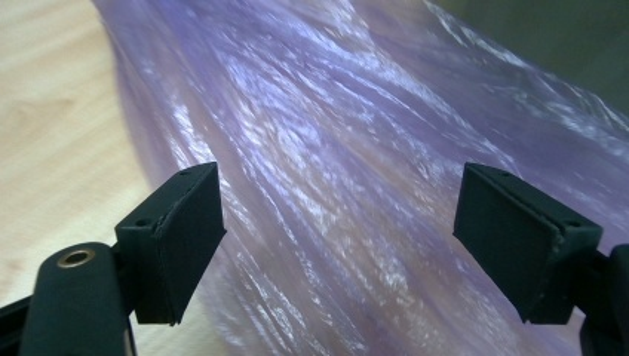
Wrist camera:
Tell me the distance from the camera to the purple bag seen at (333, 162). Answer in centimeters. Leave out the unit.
14.0
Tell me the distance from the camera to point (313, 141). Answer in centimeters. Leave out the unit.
14.4
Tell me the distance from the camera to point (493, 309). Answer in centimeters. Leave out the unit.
11.2
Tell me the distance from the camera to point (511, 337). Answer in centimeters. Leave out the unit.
10.8
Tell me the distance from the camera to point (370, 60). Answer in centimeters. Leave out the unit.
16.9
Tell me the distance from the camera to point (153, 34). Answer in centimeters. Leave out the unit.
17.4
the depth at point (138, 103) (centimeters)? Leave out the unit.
15.2
